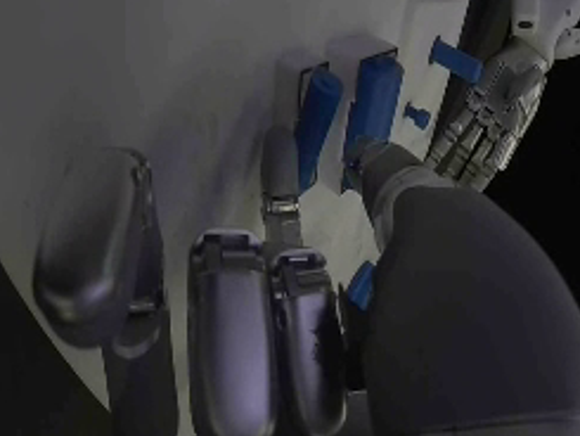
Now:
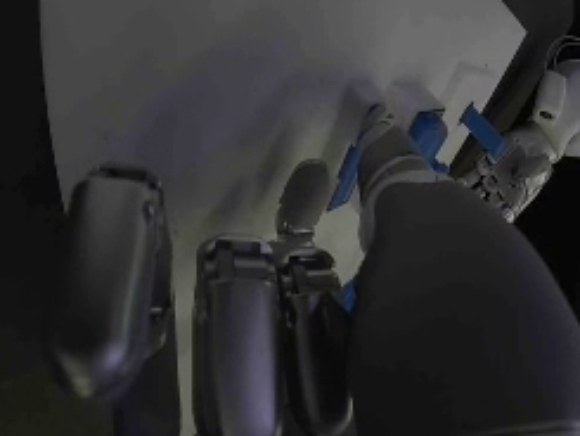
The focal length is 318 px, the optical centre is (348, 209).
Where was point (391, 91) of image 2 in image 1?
[328, 49]
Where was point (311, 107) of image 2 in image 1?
[238, 98]
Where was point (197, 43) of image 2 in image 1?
[86, 81]
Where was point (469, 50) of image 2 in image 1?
out of view
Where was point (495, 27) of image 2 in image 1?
out of view
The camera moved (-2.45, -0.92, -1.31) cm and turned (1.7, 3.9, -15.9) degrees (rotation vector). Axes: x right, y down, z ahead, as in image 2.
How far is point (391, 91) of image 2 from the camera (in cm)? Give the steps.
In image 1: (328, 49)
Lens distortion: too large to triangulate
Depth by eye ≈ 16.1 cm
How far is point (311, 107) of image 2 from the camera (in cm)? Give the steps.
In image 1: (238, 98)
Lens distortion: too large to triangulate
Depth by eye ≈ 12.7 cm
